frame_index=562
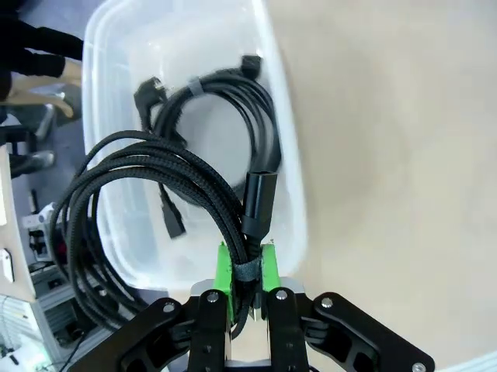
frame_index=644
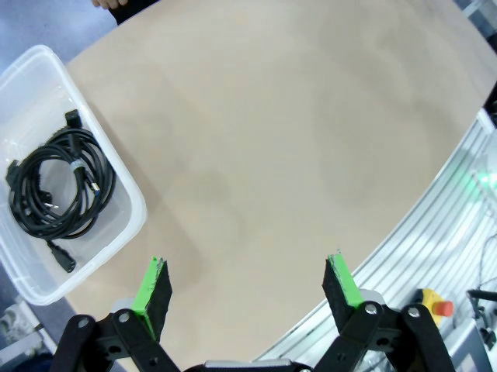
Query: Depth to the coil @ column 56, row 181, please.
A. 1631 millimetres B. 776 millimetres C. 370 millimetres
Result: C
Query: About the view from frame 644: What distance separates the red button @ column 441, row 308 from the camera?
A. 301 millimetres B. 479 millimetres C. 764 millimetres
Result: B
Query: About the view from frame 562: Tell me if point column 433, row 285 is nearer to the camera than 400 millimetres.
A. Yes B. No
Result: A
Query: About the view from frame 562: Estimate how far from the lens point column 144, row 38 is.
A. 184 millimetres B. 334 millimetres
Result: B
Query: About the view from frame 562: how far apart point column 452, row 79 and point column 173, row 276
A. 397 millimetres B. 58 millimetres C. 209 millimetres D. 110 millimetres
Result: A
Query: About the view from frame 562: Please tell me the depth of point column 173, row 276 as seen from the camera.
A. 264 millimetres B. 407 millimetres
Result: A
